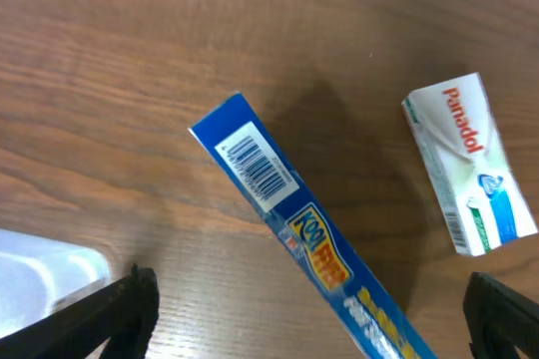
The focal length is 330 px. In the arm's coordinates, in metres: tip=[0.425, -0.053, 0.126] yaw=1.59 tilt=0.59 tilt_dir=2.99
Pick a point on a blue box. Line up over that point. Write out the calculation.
Blue box: at (294, 239)
Going straight down, the gripper lands at: (288, 255)
Offset right in the picture ≈ -0.002 m
Offset up in the picture ≈ 0.015 m
Picture right, in the arm's axes = (cos(yaw), sin(yaw)) = (cos(1.59), sin(1.59)) = (-0.019, 1.000)
Picture up, in the arm's axes = (-sin(yaw), cos(yaw)) = (-1.000, -0.019)
Move = offset right × picture right + offset up × picture up = -0.002 × (-0.019, 1.000) + 0.015 × (-1.000, -0.019) = (-0.015, -0.002) m
New position = tip + move = (0.425, -0.053) + (-0.015, -0.002) = (0.410, -0.055) m
Distance to move = √((-0.015)² + (-0.002)²) = 0.015 m
Lined up before moving (within 0.02 m)? 0.015 < 0.02, so yes
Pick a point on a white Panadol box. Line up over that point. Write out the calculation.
White Panadol box: at (472, 165)
Going straight down, the gripper lands at: (288, 255)
Offset right in the picture ≈ 0.121 m
Offset up in the picture ≈ 0.062 m
Picture right, in the arm's axes = (cos(yaw), sin(yaw)) = (cos(1.59), sin(1.59)) = (-0.019, 1.000)
Picture up, in the arm's axes = (-sin(yaw), cos(yaw)) = (-1.000, -0.019)
Move = offset right × picture right + offset up × picture up = 0.121 × (-0.019, 1.000) + 0.062 × (-1.000, -0.019) = (-0.064, 0.120) m
New position = tip + move = (0.425, -0.053) + (-0.064, 0.120) = (0.361, 0.067) m
Distance to move = √((-0.064)² + 0.120²) = 0.136 m
Lined up before moving (within 0.02 m)? 0.136 ≥ 0.02, so no
